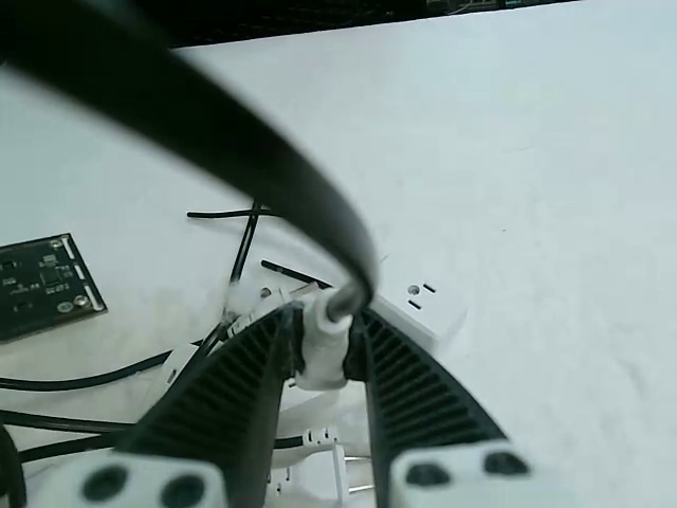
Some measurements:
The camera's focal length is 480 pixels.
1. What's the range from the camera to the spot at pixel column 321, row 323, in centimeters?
12.0 centimeters
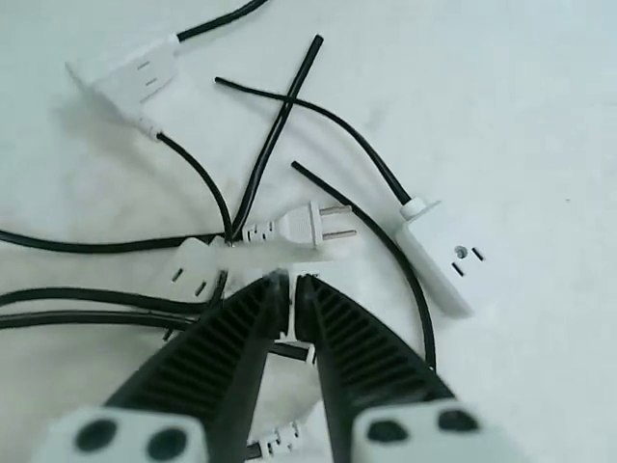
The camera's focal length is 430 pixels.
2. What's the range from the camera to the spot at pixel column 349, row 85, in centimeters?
23.7 centimeters
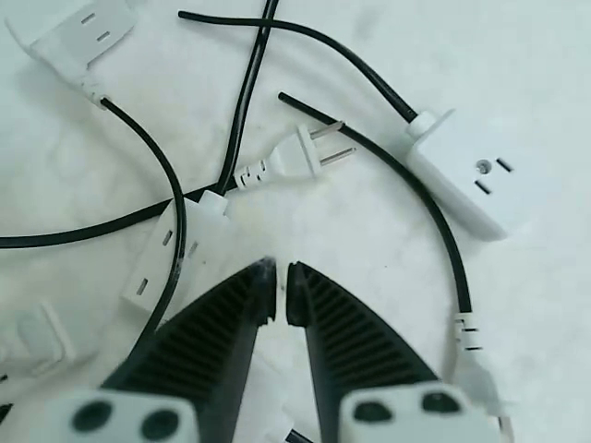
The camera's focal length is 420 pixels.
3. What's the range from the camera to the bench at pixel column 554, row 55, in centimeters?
17.8 centimeters
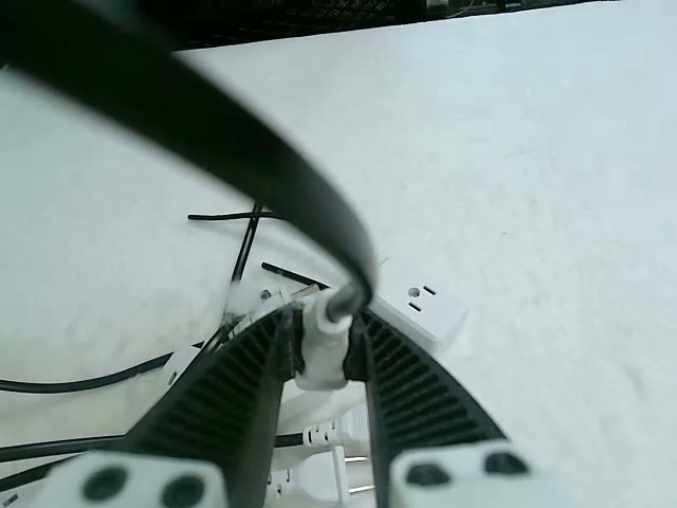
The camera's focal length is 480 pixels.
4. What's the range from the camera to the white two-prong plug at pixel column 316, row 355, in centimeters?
12.4 centimeters
